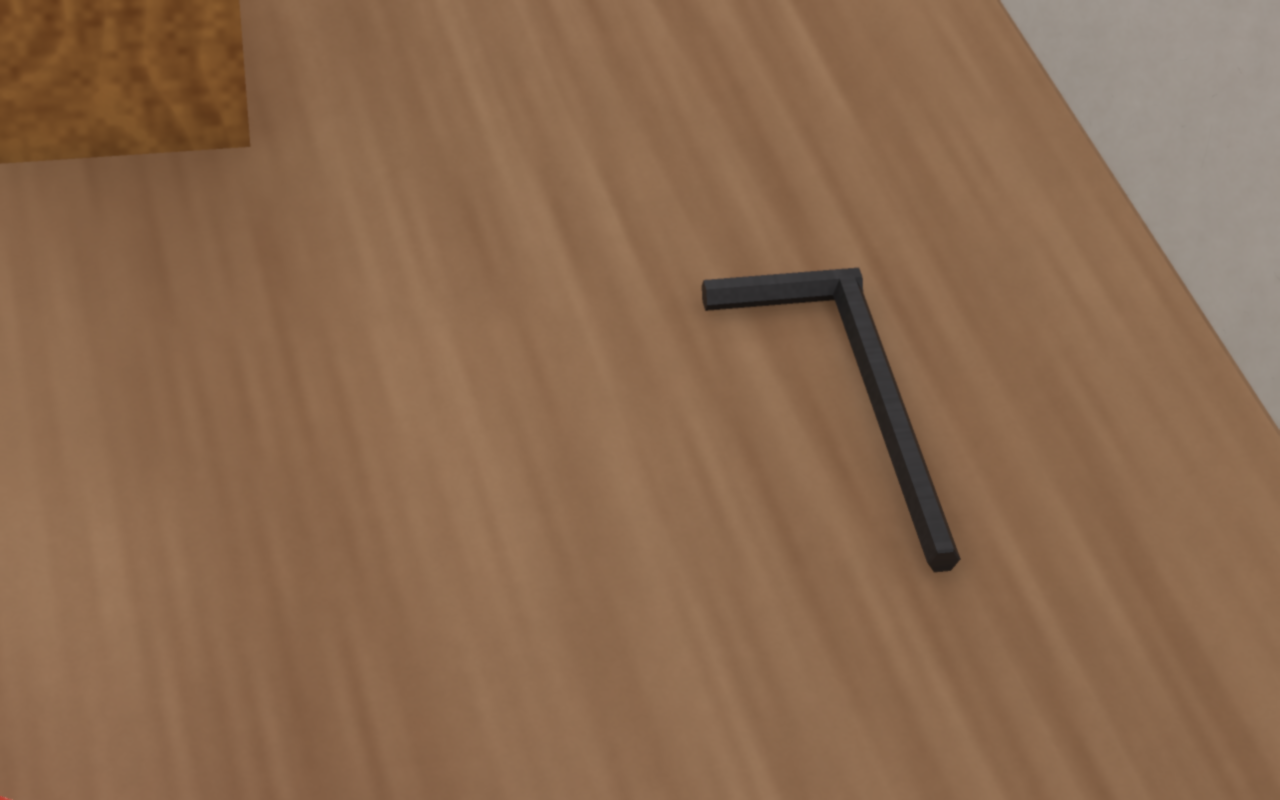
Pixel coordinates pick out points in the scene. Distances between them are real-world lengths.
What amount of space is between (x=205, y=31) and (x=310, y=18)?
4.7 cm

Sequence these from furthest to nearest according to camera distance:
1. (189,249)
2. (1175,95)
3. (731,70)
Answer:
(1175,95)
(731,70)
(189,249)

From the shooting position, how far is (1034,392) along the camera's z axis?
41.5cm

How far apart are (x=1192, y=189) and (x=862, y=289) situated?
0.361 m

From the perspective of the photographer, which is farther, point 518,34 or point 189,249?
point 518,34

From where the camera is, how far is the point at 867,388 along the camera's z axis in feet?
1.348

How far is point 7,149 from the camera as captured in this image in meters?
0.450

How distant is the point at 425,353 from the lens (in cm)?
41.8

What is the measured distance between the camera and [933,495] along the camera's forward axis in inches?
15.39

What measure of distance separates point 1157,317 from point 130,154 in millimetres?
165

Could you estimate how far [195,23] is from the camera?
441mm

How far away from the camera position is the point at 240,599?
1.238ft

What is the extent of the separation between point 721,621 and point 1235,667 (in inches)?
2.68

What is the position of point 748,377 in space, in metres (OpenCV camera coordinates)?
(0.016, -0.003, 0.416)

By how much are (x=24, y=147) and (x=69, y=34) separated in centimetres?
2.3

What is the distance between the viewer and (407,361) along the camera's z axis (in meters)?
0.417

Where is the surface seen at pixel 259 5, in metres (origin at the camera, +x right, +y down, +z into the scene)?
(-0.066, -0.068, 0.490)

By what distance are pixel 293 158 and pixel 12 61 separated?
0.153 feet

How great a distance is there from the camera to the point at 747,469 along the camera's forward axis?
15.76 inches

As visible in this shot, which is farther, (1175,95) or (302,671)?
(1175,95)

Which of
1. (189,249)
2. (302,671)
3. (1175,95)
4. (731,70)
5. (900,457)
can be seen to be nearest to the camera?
(302,671)

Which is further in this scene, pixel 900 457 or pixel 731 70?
pixel 731 70

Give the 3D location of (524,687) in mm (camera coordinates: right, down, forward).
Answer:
(-15, 37, 366)
